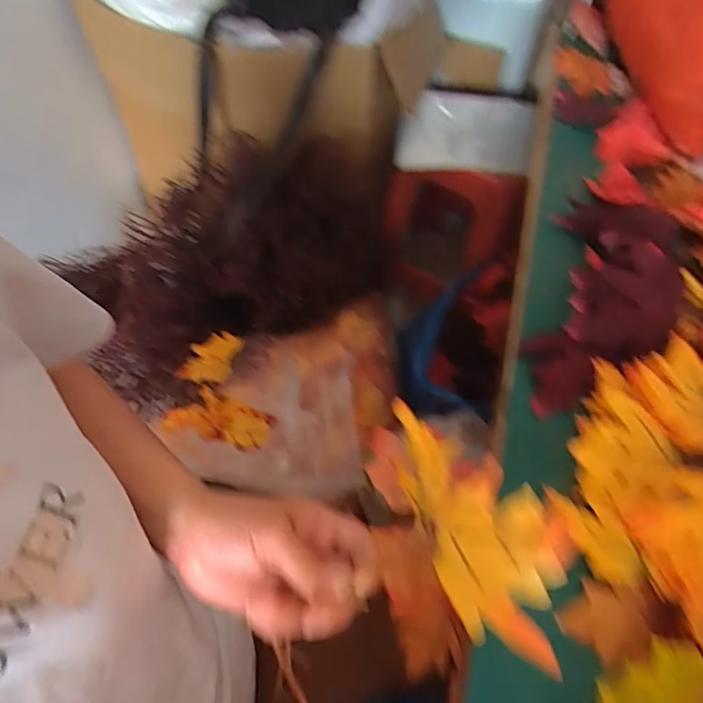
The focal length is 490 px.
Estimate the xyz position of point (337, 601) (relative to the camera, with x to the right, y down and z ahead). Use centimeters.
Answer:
(-0.8, 14.0, 27.2)

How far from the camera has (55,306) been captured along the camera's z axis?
30.9 centimetres

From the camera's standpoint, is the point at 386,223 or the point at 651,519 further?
the point at 386,223

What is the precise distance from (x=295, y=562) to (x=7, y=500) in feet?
0.489

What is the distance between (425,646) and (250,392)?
0.592 m

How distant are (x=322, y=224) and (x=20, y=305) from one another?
998mm

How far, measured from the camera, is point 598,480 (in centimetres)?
36.2

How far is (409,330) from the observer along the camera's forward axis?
1168mm

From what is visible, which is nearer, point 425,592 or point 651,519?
point 651,519

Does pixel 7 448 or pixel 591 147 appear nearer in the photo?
pixel 7 448

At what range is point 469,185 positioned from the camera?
1057 millimetres

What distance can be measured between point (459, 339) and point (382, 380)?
0.692ft

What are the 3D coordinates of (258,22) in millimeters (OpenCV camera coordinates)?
(-167, -587, 868)

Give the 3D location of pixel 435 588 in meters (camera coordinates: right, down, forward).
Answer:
(0.066, 0.186, 0.383)

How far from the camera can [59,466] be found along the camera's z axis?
25.2 cm

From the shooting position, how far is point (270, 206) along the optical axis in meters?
1.141

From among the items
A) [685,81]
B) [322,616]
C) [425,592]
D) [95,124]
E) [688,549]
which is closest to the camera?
[322,616]

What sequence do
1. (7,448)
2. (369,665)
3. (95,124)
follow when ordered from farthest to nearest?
1. (95,124)
2. (369,665)
3. (7,448)

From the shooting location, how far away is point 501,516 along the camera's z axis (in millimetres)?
273

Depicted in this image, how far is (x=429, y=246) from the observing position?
1278 millimetres

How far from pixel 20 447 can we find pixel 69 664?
0.340 ft

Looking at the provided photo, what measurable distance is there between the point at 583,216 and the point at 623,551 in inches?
13.38

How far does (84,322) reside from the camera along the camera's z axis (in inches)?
12.99
